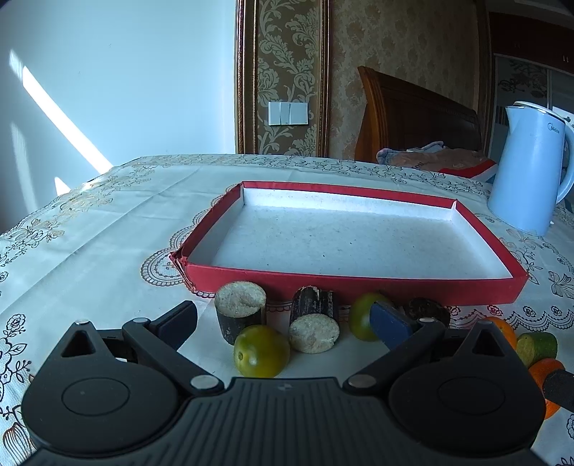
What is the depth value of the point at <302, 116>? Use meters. 0.978 m from the camera.
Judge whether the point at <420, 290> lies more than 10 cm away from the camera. yep
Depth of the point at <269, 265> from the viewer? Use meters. Its depth is about 0.253 m.
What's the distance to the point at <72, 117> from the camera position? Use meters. I'd say 0.597 m.
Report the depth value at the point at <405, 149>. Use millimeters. Estimated at 1282 mm.
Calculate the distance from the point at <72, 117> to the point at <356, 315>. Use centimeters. That's roughly 95.6 cm.
